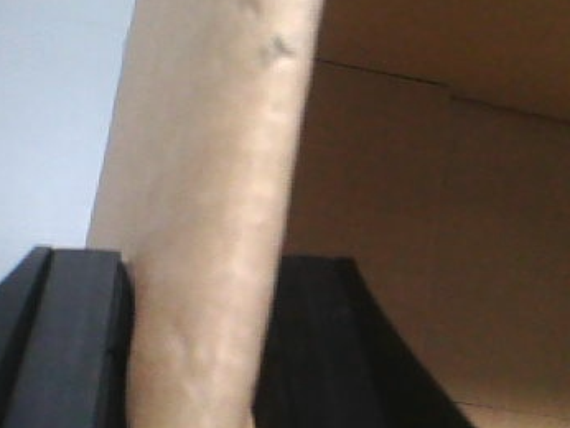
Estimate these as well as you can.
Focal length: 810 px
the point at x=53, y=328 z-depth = 3.6 inches.
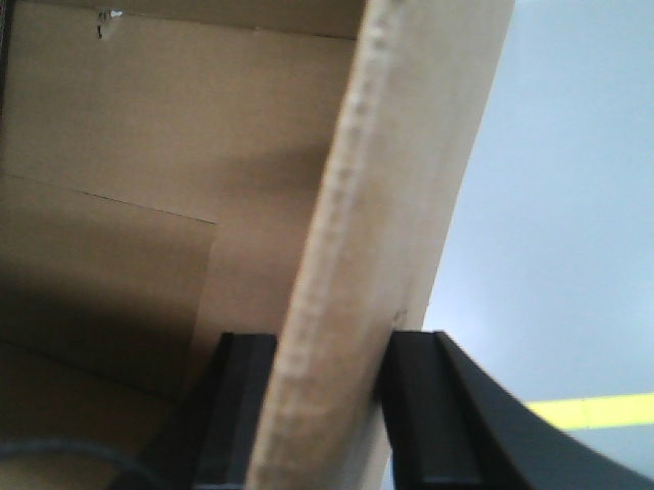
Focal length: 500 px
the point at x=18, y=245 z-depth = 15.3 inches.
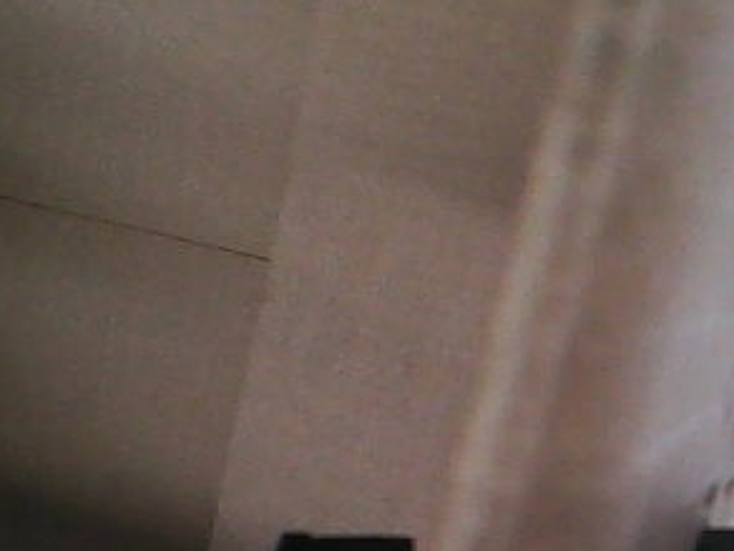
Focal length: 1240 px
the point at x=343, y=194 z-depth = 13.5 inches.
